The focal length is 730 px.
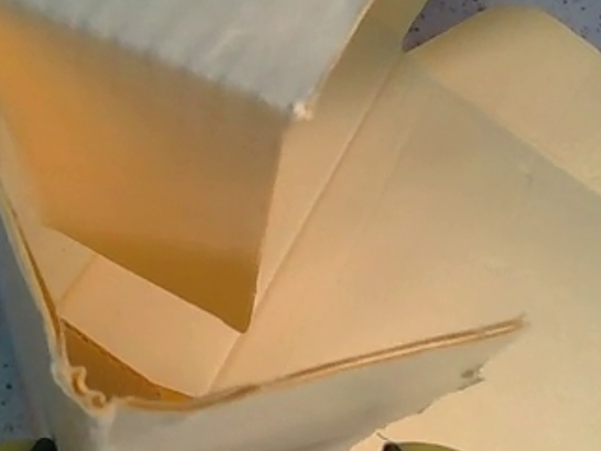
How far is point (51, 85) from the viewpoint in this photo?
76 mm

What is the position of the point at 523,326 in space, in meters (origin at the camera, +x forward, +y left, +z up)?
(0.206, -0.059, -0.027)

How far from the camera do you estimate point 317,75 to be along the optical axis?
0.220 ft

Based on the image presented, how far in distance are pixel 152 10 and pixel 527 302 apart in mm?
166

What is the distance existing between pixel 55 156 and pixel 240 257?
0.086 ft

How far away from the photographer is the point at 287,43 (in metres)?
0.069

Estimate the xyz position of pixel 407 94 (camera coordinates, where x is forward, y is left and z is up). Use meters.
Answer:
(0.222, -0.031, 0.039)

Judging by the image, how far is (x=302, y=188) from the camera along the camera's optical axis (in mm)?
195

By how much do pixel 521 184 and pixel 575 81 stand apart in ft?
0.149

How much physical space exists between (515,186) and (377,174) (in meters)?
0.047

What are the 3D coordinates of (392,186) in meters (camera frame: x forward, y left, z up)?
(0.207, -0.025, 0.011)

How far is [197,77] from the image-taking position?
67 mm

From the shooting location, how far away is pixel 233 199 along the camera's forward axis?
0.079m

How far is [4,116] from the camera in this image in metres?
0.084

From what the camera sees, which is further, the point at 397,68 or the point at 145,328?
the point at 397,68

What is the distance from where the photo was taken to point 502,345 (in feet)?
0.655

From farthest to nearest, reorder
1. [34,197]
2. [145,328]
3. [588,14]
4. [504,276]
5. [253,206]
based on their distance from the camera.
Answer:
[588,14] > [504,276] > [145,328] > [34,197] > [253,206]

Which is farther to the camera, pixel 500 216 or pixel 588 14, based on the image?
pixel 588 14

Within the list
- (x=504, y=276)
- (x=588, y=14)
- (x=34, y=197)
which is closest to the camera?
(x=34, y=197)

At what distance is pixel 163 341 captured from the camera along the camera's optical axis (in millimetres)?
164

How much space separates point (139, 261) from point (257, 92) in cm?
4.2
